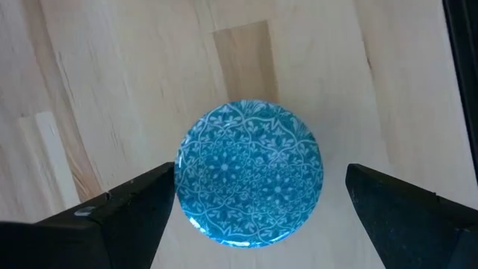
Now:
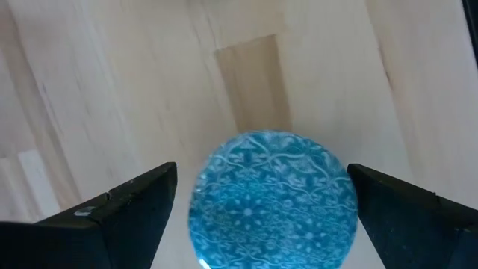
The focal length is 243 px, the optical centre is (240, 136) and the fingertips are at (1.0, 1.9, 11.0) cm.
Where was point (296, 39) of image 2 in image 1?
[286, 25]
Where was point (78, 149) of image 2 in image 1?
[86, 111]
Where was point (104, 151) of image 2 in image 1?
[109, 115]
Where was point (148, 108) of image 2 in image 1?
[150, 79]
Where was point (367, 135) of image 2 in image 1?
[346, 115]
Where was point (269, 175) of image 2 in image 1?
[243, 135]
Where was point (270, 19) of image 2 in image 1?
[264, 6]
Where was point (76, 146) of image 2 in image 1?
[85, 109]
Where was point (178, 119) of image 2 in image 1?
[175, 89]
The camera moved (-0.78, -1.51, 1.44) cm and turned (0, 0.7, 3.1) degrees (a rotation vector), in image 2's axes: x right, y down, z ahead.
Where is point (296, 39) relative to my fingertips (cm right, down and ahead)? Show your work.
Match in image 1: (286, 25)
Lens distortion: small
Without the rotation = (286, 25) rotated by (0, -0.7, -3.1) degrees = (277, 23)
Shift in x = 277 - 296 = -19 px
Pixels from centre = 277 - 240 = 37 px
Depth = (focal length * move right - pixels from centre * move ahead) / shift = (243 * (-0.78) - 37 * 1.44) / (-19) = (-189.54 - 53.28) / (-19) = -242.82 / (-19) = 12.8 cm
Right of the camera = (x - centre x) * depth / focal length = (296 - 240) * 12.8 / 243 = 2.9 cm
Down from the camera = (y - centre y) * depth / focal length = (39 - 136) * 12.8 / 243 = -5.1 cm
From the fingertips = (right, down, depth) - fingertips = (2.9, -5.1, 12.8) - (1.0, 1.9, 11.0) = (1.9, -7.0, 1.8) cm
Is that point where the fingertips would close? no
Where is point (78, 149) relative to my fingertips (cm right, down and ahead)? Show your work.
Match in image 1: (86, 111)
Lens distortion: small
Without the rotation = (86, 111) rotated by (0, -0.7, -3.1) degrees = (81, 119)
Shift in y = 119 - 149 = -30 px
Pixels from centre = 119 - 136 = -17 px
Depth = (focal length * move down - pixels from centre * move ahead) / shift = (243 * (-1.51) - (-17) * 1.44) / (-30) = (-366.93 - (-24.48)) / (-30) = -342.45 / (-30) = 11.4 cm
Right of the camera = (x - centre x) * depth / focal length = (78 - 240) * 11.4 / 243 = -7.6 cm
Down from the camera = (y - centre y) * depth / focal length = (149 - 136) * 11.4 / 243 = 0.6 cm
From the fingertips = (right, down, depth) - fingertips = (-7.6, 0.6, 11.4) - (1.0, 1.9, 11.0) = (-8.6, -1.3, 0.4) cm
Is that point where the fingertips would close? no
